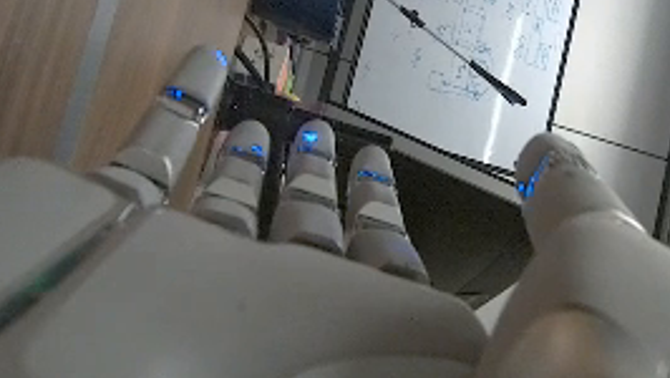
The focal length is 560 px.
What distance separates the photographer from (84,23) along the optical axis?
0.839ft

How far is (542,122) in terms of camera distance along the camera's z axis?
1.898m

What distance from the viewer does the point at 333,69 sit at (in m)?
1.900

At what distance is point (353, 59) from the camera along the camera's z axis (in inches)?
74.69

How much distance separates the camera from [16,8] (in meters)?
0.208

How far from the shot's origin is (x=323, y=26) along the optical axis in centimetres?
67.4

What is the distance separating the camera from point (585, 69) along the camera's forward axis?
2070 millimetres

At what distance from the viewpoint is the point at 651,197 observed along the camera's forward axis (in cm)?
211.2

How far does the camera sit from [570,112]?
2.094 meters
